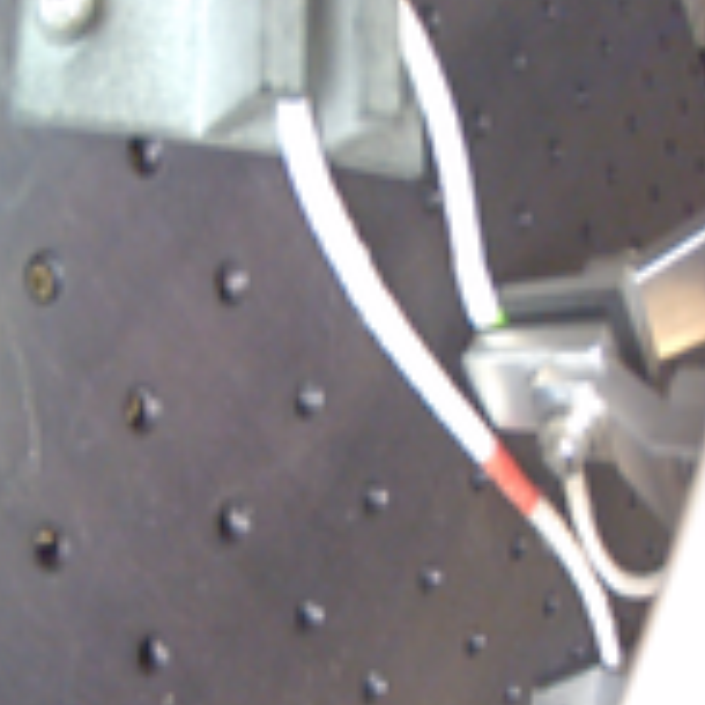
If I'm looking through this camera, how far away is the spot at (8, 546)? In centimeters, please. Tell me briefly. Close to 8.6 cm.
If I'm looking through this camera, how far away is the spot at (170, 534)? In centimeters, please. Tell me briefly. Close to 10.3 cm.
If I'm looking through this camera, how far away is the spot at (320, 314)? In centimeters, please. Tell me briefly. Close to 12.0 cm.
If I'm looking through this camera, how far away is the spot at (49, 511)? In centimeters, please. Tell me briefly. Close to 9.0 cm.
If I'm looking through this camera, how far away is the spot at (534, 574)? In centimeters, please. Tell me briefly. Close to 16.2 cm.
